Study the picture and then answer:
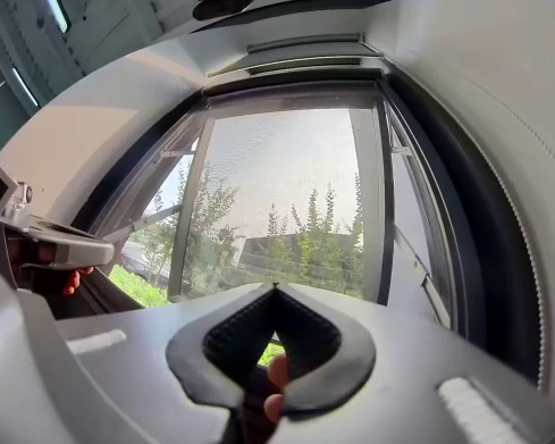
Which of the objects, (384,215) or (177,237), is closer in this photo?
(384,215)

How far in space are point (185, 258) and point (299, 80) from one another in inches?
29.96

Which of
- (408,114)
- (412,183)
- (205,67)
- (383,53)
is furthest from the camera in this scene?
(205,67)

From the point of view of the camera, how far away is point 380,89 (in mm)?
367

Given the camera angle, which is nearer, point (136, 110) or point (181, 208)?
point (136, 110)

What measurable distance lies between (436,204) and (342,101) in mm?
490

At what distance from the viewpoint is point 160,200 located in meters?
0.51

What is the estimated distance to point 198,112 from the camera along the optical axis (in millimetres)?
547

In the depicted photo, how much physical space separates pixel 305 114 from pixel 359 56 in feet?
0.99

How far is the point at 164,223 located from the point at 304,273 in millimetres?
487

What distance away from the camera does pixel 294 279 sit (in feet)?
1.63

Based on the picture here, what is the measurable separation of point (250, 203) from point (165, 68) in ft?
1.85

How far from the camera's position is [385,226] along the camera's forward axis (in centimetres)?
40.9

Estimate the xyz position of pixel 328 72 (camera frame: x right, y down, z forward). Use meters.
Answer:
(0.173, -0.489, 0.428)

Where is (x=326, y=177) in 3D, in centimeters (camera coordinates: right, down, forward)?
(15.1, -13.4, 50.4)

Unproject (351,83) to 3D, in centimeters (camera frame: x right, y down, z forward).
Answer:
(24.4, -44.2, 42.4)

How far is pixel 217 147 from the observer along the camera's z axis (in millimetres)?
617

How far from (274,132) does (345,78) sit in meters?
0.31

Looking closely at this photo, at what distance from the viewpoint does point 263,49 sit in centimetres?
77.2

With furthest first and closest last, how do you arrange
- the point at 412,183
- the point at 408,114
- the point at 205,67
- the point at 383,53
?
the point at 205,67 > the point at 383,53 > the point at 412,183 > the point at 408,114

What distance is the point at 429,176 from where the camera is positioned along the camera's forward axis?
0.664ft

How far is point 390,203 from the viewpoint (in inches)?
15.98

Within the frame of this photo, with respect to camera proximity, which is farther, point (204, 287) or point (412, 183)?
point (204, 287)
